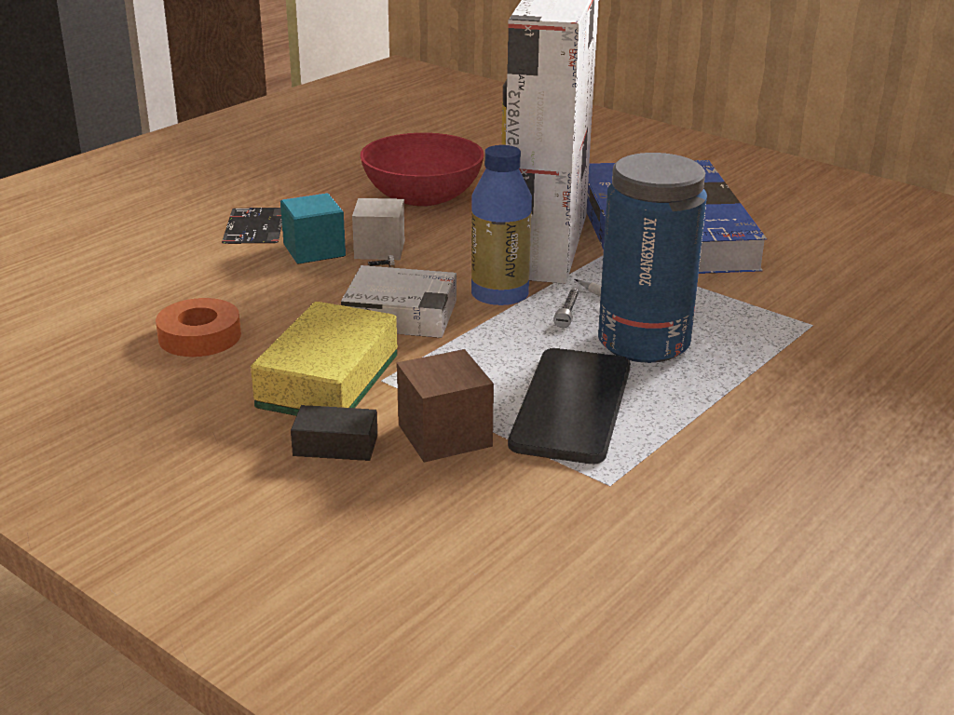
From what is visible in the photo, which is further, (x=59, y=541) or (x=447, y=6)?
(x=447, y=6)

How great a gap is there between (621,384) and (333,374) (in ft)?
0.721

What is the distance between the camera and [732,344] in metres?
1.008

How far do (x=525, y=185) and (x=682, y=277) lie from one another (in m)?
0.171

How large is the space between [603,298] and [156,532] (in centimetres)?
39.5

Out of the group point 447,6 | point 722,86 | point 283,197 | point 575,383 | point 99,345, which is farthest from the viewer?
point 447,6

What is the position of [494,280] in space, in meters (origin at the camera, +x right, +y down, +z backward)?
(0.015, -0.066, -1.056)

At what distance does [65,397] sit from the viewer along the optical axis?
92.9cm

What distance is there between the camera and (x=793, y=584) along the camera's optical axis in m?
0.749

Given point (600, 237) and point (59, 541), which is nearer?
point (59, 541)

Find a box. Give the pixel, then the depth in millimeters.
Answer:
(405, 297), 1017 millimeters

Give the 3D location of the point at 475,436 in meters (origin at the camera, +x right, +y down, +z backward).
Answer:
(-0.001, 0.056, -0.865)

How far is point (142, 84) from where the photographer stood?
330.6cm

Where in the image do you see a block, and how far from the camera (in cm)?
[378, 228], 113.0 cm

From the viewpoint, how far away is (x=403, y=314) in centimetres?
100.9

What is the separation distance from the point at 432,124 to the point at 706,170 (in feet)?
1.225

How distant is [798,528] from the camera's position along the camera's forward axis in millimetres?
797

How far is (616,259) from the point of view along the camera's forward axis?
94.6 centimetres

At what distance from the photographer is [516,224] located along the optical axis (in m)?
1.033
